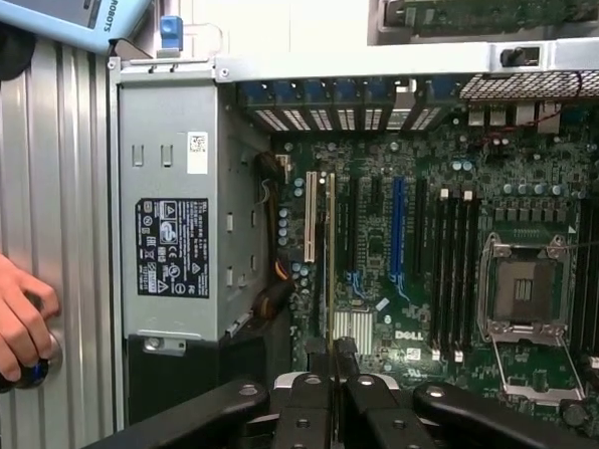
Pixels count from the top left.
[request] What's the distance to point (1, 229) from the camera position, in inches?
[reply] 18.1 inches
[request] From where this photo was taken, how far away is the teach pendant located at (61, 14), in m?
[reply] 0.400 meters
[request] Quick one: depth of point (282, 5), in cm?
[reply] 39.8 centimeters
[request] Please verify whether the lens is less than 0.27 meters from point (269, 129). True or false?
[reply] false
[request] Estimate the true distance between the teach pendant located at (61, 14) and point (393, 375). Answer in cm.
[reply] 48.8 centimeters
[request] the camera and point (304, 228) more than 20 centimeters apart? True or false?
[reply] true
